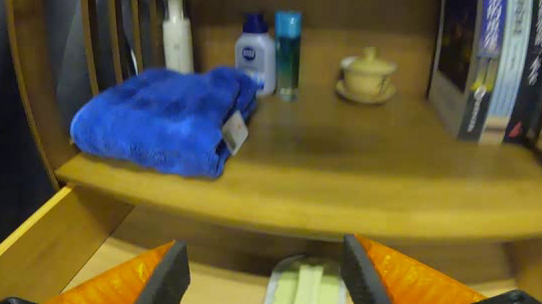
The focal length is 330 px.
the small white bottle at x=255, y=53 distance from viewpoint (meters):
0.454
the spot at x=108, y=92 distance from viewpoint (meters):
0.320
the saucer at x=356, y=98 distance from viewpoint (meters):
0.459
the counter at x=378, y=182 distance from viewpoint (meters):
0.295
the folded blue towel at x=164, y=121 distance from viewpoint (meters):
0.292
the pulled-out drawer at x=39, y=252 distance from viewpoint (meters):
0.250
